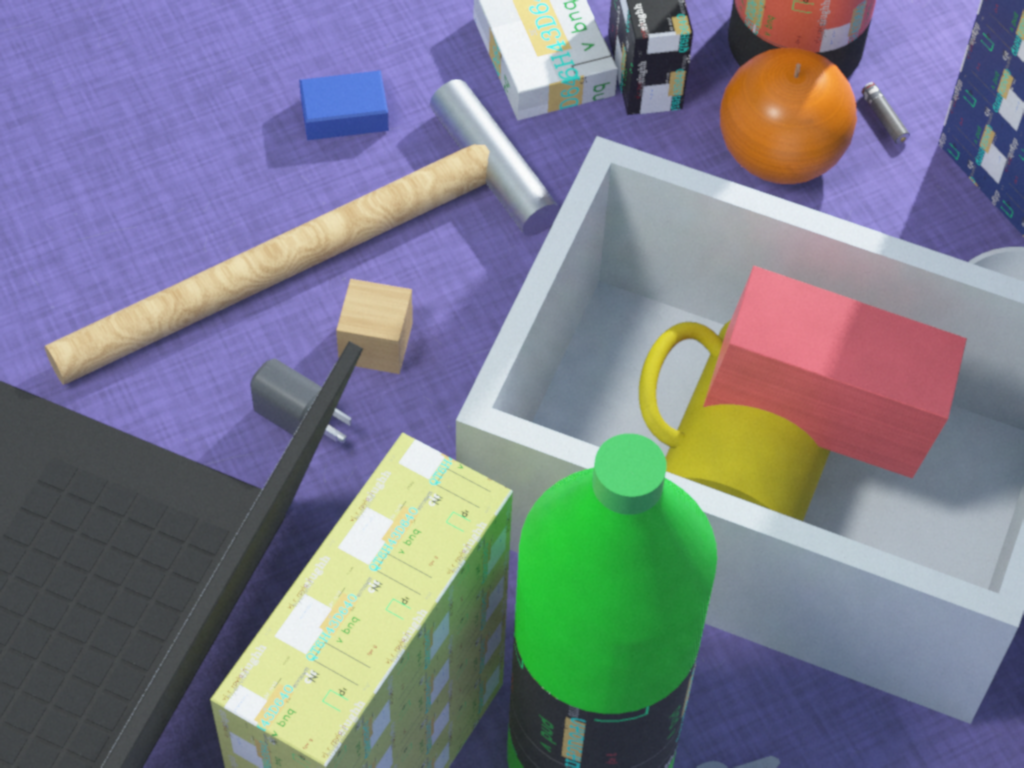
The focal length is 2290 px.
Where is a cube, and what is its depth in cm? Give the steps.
Pixel: (376, 324)
Endpoints: (367, 368), (381, 284)
Apparent size = √((381 − 367)² + (368 − 284)²) = 85 px
Physical size ≈ 5.0 cm
Distance from the camera = focal length × physical size / apparent size = 2290 × 5.0 / 85 = 134.7 cm
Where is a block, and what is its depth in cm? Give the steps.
Pixel: (839, 370)
Endpoints: (725, 334), (949, 411)
Apparent size = √((949 − 725)² + (411 − 334)²) = 237 px
Physical size ≈ 12.2 cm
Distance from the camera = focal length × physical size / apparent size = 2290 × 12.2 / 237 = 117.9 cm
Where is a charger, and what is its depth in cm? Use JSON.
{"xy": [287, 398], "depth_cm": 127.9}
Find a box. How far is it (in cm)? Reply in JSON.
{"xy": [651, 52], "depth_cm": 138.6}
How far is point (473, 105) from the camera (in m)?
1.41
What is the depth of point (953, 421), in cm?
132.1
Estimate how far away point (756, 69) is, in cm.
136.8
